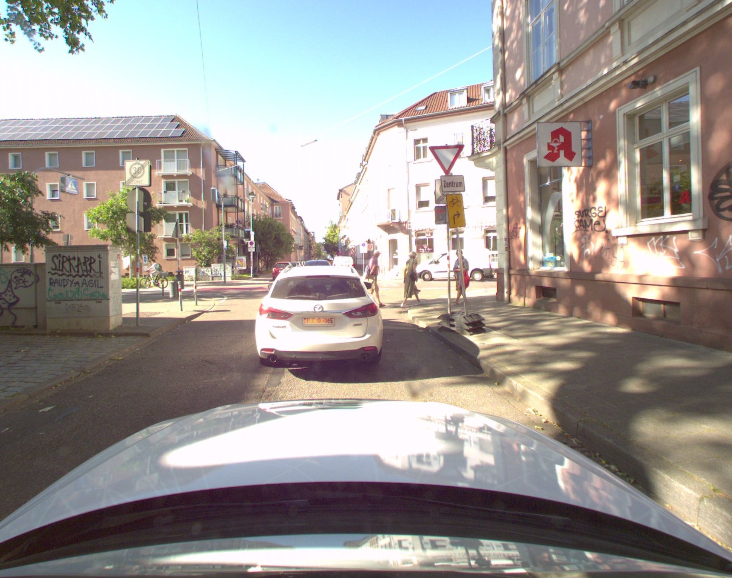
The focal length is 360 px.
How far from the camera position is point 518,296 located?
32.3 ft

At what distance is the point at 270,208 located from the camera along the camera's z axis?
6522 cm

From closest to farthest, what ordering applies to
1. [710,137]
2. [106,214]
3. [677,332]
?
1. [710,137]
2. [677,332]
3. [106,214]

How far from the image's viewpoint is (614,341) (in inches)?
227

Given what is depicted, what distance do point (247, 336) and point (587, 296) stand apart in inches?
262

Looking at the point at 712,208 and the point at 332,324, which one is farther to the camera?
the point at 712,208

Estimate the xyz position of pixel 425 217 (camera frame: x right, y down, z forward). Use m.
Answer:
(4.38, -5.53, 28.28)

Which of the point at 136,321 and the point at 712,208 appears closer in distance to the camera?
the point at 712,208

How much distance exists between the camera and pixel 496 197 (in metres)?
10.7

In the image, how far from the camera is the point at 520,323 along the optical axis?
7.44 meters

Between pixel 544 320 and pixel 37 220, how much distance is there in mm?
17436

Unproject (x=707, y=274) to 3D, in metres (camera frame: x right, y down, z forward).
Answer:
(4.39, -0.21, 5.28)

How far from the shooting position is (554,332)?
6.58 metres

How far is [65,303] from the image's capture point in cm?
740

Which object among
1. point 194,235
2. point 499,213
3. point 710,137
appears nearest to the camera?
point 710,137

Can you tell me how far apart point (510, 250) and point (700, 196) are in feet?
16.5

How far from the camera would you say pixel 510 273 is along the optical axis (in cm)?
1021

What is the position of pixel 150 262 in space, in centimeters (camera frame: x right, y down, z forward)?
(-1728, -209, 2719)

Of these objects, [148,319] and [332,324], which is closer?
[332,324]

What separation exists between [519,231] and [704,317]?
4782mm

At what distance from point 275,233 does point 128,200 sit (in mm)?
19496

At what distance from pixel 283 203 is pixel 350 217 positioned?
504 inches

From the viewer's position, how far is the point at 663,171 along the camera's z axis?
5.91 meters
